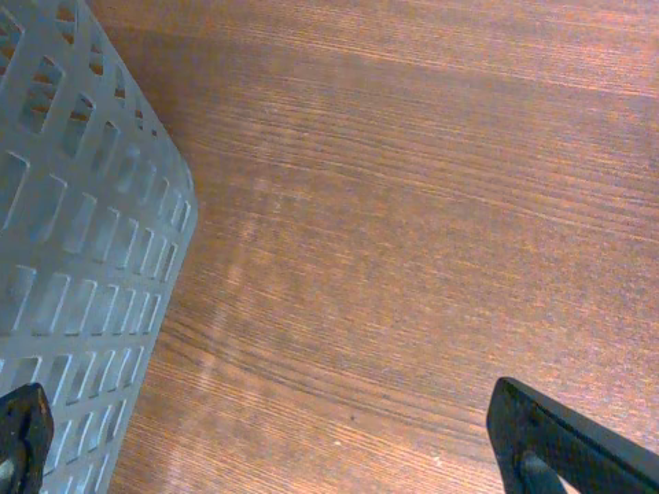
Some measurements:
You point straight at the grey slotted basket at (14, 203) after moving nine centimetres to the left and two centimetres up.
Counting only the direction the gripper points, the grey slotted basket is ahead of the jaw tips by eight centimetres.
